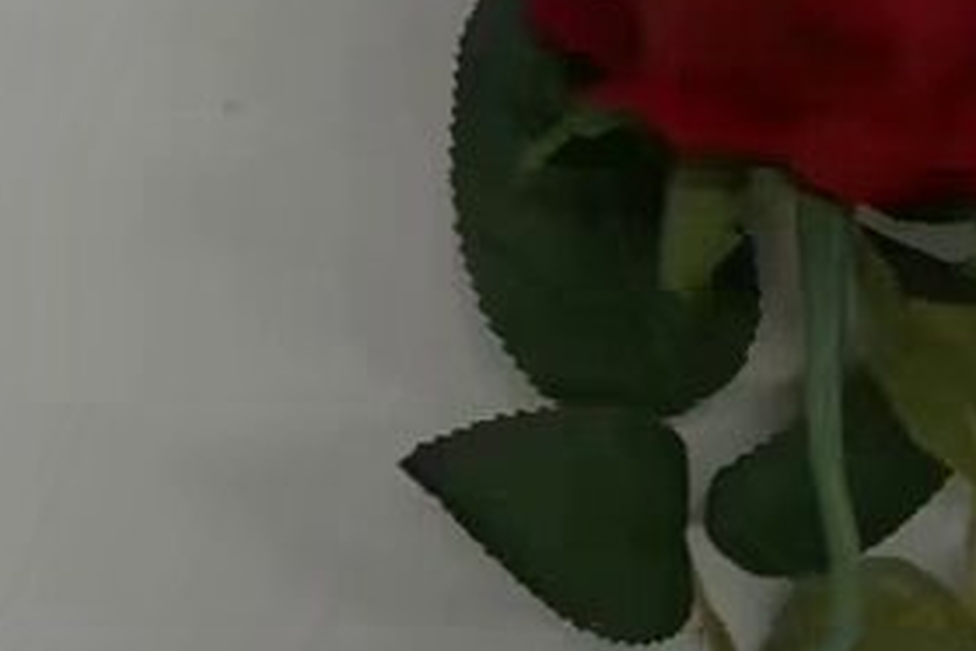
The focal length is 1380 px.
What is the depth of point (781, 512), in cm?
21.9
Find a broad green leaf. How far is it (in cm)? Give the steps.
Location: (603, 523)
Edge pixels: (547, 411), (547, 603)
Apparent span = 603 − 411 = 192 px
Actual span ≈ 2.6 cm
Distance from the camera = focal length × actual span ÷ apparent span = 1380 × 2.6 ÷ 192 = 18.7 cm
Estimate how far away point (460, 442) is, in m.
0.190
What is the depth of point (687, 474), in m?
0.214
